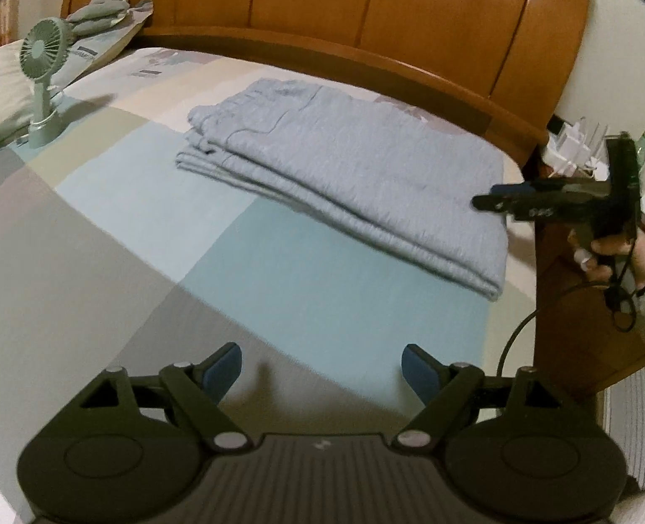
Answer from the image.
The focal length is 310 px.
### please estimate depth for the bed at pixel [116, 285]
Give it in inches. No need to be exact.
8

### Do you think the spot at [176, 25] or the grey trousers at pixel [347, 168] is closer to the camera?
grey trousers at pixel [347, 168]

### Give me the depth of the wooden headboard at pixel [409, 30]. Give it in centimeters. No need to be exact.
42

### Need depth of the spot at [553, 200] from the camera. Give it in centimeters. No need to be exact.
21

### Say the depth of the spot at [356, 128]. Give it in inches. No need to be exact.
13

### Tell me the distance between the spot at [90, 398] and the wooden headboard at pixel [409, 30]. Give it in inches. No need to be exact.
24

